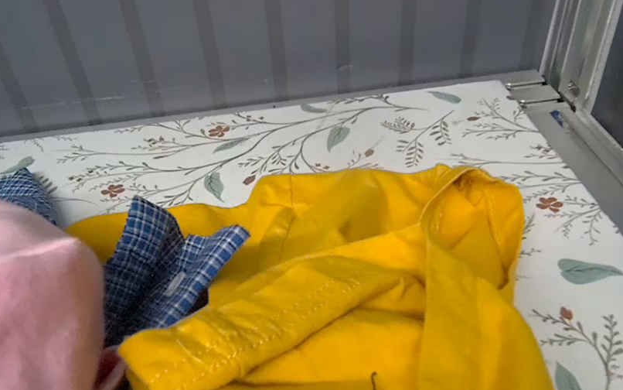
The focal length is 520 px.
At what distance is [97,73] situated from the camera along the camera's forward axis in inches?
17.83

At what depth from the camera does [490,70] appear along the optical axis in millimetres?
489

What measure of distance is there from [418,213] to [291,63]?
0.211 m

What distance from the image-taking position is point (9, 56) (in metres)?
0.438

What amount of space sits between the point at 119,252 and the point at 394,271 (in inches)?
4.64

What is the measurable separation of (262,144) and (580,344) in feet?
0.806

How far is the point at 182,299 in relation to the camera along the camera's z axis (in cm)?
19.2

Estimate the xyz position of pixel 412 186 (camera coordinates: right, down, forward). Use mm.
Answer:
(62, -3, 326)

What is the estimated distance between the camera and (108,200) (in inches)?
13.93

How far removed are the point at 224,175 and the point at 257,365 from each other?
0.218 metres

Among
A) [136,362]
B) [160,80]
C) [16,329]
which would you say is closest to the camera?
[16,329]

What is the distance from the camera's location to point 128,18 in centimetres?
43.2

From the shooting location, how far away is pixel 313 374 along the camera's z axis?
0.167 m

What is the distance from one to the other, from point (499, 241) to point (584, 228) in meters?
0.063

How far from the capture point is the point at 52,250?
0.442 feet

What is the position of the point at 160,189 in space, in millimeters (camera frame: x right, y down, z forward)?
(-103, -1, 359)

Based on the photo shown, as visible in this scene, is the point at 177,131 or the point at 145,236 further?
the point at 177,131

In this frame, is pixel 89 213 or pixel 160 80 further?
pixel 160 80

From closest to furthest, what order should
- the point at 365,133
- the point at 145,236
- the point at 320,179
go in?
the point at 145,236
the point at 320,179
the point at 365,133

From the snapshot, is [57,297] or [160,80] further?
[160,80]

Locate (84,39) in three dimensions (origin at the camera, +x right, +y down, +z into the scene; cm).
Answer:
(-18.3, -11.4, 43.7)

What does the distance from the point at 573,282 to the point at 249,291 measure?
0.583 ft

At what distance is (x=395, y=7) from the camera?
44.8 cm
